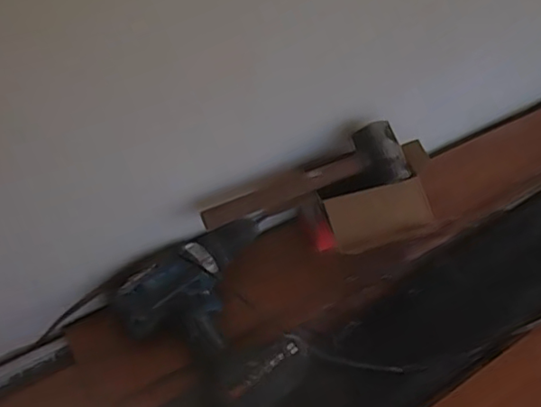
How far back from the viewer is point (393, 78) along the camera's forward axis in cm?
79.1

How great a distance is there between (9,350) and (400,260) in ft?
1.528

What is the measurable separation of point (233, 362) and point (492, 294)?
345 millimetres

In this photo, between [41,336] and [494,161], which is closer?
[41,336]

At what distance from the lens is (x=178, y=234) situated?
683 millimetres

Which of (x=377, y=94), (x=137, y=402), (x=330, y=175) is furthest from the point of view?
(x=377, y=94)

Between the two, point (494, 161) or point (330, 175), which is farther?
point (494, 161)

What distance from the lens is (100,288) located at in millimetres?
675

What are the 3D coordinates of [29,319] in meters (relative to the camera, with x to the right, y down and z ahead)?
(-0.262, 0.126, 0.660)

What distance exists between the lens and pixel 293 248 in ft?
2.350

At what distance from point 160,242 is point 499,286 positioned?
1.402 ft

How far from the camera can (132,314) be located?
25.52 inches

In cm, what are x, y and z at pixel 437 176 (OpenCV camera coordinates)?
(23.5, -3.8, 79.4)

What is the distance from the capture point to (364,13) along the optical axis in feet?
2.336

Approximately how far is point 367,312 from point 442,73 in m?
0.359

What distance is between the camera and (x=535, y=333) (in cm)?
68.2

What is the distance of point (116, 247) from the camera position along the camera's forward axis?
668 mm

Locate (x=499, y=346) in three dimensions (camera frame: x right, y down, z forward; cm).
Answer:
(27.1, 16.9, 67.2)

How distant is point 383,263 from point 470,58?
0.327m

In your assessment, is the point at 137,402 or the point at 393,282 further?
the point at 393,282

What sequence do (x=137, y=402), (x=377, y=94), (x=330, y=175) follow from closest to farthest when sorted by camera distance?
(x=137, y=402)
(x=330, y=175)
(x=377, y=94)

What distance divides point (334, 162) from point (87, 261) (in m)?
0.308

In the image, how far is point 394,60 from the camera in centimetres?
77.6
